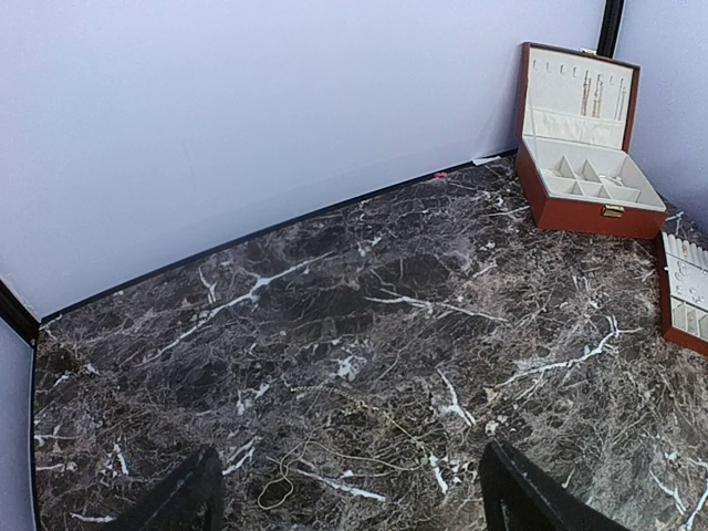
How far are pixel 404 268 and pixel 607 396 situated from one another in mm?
293

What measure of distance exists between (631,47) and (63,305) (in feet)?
3.858

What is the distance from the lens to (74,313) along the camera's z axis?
17.80 inches

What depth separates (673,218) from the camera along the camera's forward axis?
0.518 meters

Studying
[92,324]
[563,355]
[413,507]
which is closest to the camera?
[413,507]

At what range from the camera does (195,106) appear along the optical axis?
1.322 ft

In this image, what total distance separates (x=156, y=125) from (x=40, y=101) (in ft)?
0.494

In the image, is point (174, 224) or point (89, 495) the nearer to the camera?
point (89, 495)

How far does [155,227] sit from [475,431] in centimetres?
46.8

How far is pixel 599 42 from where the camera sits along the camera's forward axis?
596 mm

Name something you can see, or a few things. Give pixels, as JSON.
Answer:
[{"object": "thin chain", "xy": [278, 487]}]

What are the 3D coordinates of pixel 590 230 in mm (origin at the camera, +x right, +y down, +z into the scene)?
(375, -55, 497)

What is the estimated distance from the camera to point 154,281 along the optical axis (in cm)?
48.5

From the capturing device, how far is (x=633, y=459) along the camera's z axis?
27.6 cm

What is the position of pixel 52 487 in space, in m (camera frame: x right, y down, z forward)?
(-0.325, 0.245, 0.283)

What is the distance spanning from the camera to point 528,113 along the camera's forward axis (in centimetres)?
57.4

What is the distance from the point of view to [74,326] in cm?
43.7

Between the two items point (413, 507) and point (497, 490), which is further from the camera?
point (413, 507)
